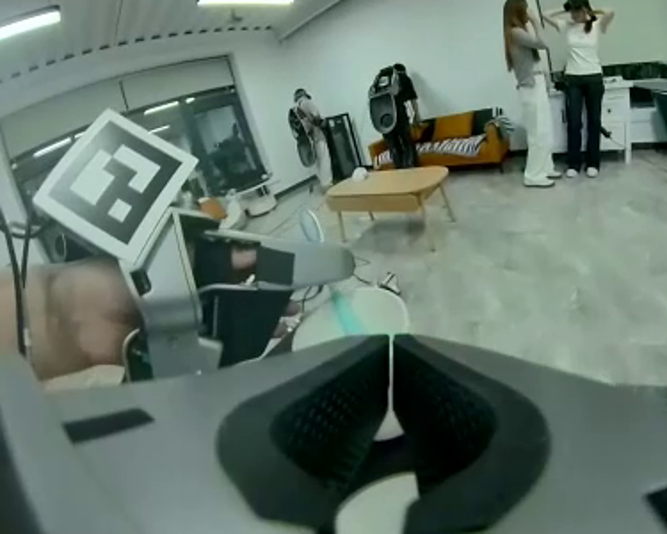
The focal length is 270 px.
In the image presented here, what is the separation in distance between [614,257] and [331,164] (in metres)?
3.787

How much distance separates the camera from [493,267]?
53.19 inches

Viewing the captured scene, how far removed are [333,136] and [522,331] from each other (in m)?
3.874

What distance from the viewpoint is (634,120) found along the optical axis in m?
1.357

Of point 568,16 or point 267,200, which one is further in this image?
point 267,200

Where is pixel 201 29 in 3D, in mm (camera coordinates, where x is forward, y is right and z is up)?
(2954, -2192, 3353)

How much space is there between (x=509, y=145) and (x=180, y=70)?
4.918 metres

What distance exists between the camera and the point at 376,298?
0.725ft

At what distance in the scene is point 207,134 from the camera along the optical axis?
12.745 ft

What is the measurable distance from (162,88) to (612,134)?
5751mm

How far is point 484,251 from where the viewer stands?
149.6 centimetres

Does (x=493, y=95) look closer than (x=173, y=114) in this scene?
Yes

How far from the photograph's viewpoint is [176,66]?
321.9cm

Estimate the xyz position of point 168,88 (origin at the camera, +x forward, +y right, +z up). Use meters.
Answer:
(3.286, -2.645, 2.497)

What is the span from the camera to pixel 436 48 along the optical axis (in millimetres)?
2501

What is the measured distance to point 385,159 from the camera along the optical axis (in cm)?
323.7

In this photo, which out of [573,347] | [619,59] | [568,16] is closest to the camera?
[573,347]

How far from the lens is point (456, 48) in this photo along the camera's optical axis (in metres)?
2.357

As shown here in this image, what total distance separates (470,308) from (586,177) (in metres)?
1.853

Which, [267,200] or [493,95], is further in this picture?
[267,200]

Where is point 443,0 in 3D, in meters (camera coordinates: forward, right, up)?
(2.049, 1.221, 3.188)

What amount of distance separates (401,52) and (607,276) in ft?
11.785

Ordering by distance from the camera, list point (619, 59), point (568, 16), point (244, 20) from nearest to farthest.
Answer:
1. point (568, 16)
2. point (619, 59)
3. point (244, 20)
